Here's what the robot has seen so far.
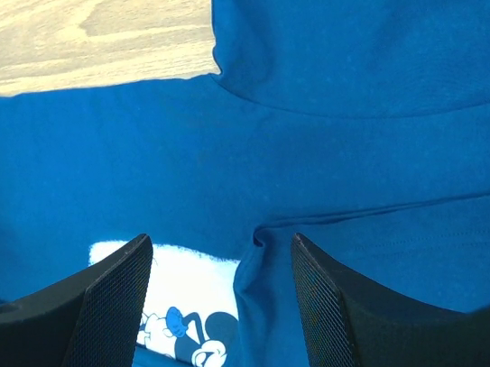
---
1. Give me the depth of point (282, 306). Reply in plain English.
Close to 22.8 cm.
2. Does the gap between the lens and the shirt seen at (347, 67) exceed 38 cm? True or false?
False
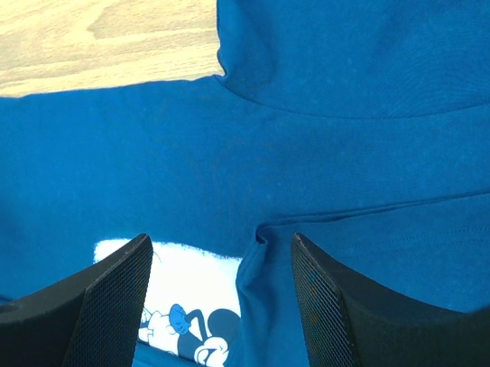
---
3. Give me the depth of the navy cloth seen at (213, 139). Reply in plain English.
The camera is 24.1 cm from the navy cloth seen at (213, 139).
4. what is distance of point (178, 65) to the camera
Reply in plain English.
Roughly 24.6 cm.
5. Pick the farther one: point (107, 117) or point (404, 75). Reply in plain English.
Point (107, 117), it's more distant.
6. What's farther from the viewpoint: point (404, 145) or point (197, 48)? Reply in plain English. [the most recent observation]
Point (197, 48) lies farther out.
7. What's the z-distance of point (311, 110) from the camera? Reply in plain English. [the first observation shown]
It's 21.1 cm away.
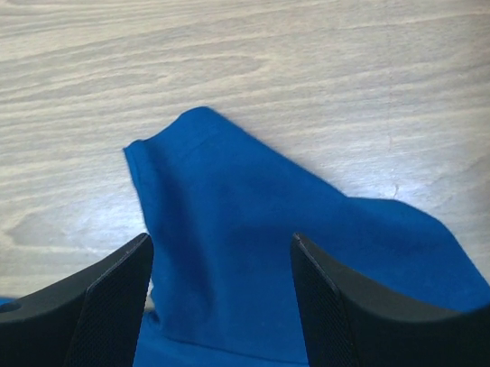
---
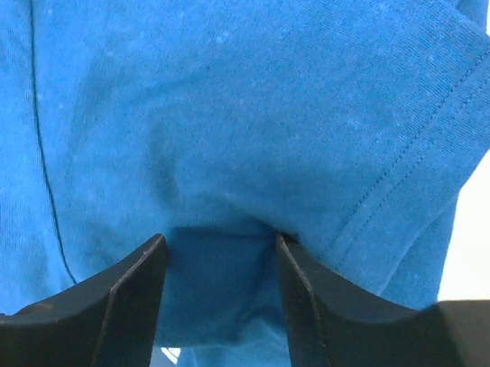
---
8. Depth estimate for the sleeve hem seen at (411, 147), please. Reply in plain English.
12.3 cm.
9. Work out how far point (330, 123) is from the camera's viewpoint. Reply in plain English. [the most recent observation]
Estimated at 12.7 cm.
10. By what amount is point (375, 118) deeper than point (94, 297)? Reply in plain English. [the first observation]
I'd say 11.2 cm.
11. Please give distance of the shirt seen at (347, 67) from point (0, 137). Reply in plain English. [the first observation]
Around 28.9 cm.
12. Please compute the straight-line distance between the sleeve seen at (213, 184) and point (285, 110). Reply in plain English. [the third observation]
Close to 6.4 cm.
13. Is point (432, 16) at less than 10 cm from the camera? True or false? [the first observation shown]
False
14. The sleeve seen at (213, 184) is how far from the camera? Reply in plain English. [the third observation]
The camera is 21.9 cm from the sleeve seen at (213, 184).
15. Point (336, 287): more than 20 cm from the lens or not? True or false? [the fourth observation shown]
False
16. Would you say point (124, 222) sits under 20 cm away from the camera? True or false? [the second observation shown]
False
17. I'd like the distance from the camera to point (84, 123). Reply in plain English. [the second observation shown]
Point (84, 123) sits about 27.7 cm away.
